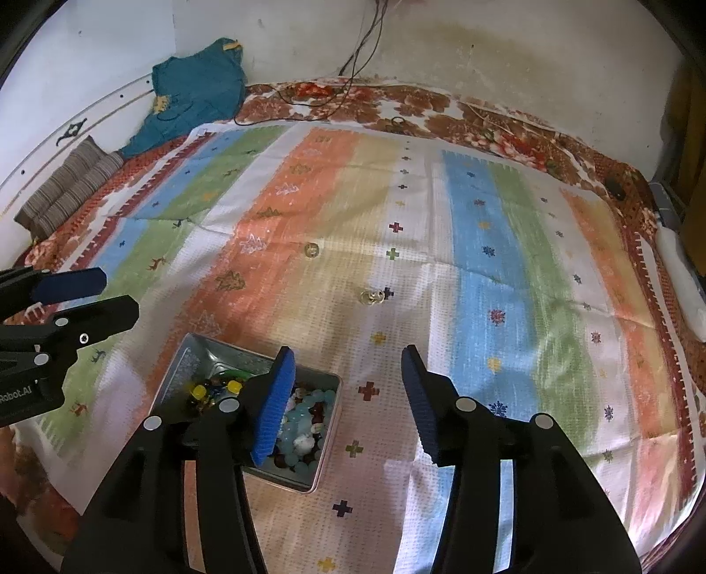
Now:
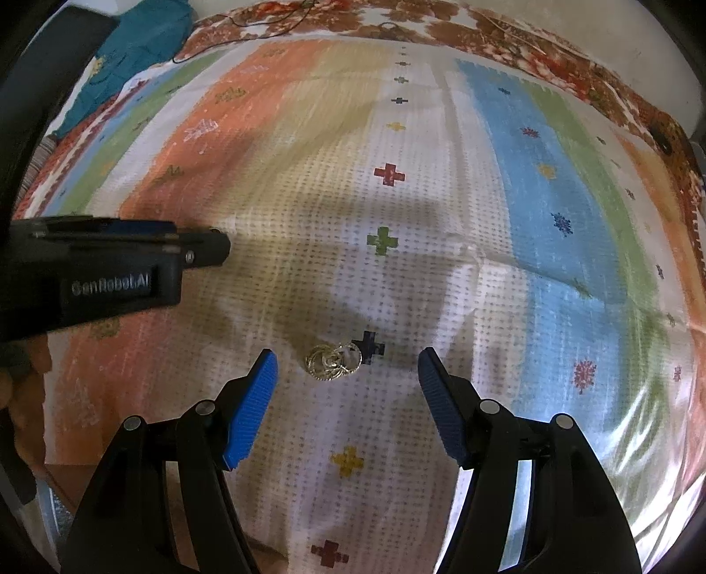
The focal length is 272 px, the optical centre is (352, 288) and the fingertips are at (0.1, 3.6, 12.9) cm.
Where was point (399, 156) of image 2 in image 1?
[401, 218]
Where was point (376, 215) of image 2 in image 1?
[390, 243]
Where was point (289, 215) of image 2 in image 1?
[352, 240]
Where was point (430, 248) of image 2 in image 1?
[413, 257]
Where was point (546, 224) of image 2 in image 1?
[477, 251]
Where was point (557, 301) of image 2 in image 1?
[476, 282]
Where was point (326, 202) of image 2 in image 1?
[367, 237]
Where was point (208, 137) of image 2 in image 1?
[293, 195]
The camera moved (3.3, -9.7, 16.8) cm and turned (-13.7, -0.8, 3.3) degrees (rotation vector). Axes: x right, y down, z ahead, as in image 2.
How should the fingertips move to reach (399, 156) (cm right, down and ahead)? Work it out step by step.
Match in image 1: (401, 218)
Lens distortion: too large to triangulate
Estimated depth ≈ 17.0 cm
Right of the camera ≈ 3.3 cm
Down from the camera ≈ -9.2 cm
Offset = (right, down, depth) - fingertips = (3.3, -9.2, 17.0) - (0.1, 3.6, 12.9) = (3.2, -12.8, 4.1) cm
If I closed now, would that point be between the fingertips? no
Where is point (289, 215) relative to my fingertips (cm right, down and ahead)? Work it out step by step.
Match in image 1: (352, 240)
Lens distortion: small
Without the rotation = (352, 240) rotated by (13.7, 0.8, -3.3) degrees = (351, 169)
Shift in x = 351 - 289 = 62 px
Pixels from centre = 351 - 352 = -1 px
Depth = (focal length × move right - pixels from centre × move ahead) / shift = (272 × 3.3 - (-1) × 16.8) / 62 = (897.6 - (-16.8)) / 62 = 914.4 / 62 = 14.7 cm
Right of the camera ≈ -3.6 cm
Down from the camera ≈ -4.2 cm
Offset = (right, down, depth) - fingertips = (-3.6, -4.2, 14.7) - (0.1, 3.6, 12.9) = (-3.7, -7.8, 1.8) cm
If I closed now, would that point be between the fingertips? no
